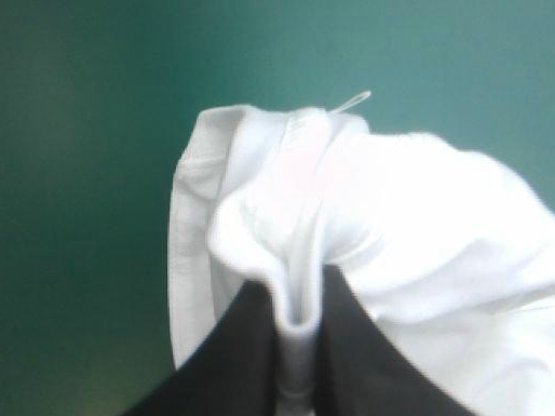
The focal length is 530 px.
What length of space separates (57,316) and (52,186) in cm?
6.2

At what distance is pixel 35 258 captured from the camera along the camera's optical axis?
265mm

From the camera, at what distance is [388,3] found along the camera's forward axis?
0.264 m

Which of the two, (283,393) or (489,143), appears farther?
(489,143)

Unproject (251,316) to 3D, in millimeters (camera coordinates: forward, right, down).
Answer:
(94, -4, 18)

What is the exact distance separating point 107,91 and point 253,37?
0.079m

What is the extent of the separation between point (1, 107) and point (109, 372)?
0.143 m

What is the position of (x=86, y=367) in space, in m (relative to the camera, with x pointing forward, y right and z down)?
(0.256, -0.086, 0.072)

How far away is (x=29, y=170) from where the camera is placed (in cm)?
27.1

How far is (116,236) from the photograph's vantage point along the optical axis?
26.2 centimetres

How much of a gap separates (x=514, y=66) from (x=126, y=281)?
8.38 inches

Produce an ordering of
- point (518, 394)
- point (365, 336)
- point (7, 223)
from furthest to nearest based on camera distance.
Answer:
1. point (7, 223)
2. point (518, 394)
3. point (365, 336)

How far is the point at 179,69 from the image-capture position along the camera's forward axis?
270 mm

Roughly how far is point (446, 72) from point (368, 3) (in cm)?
5.3

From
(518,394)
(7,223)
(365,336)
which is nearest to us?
(365,336)

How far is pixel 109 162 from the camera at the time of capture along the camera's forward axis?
0.877 ft

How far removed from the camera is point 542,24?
10.04 inches

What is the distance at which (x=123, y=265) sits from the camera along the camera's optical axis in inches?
10.23

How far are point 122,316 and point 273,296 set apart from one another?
17.4 centimetres

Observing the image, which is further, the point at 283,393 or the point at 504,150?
the point at 504,150

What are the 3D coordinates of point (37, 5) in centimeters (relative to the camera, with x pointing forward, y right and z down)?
(28.3, -12.8, -10.8)

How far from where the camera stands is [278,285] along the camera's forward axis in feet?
0.342

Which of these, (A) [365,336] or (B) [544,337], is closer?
(A) [365,336]
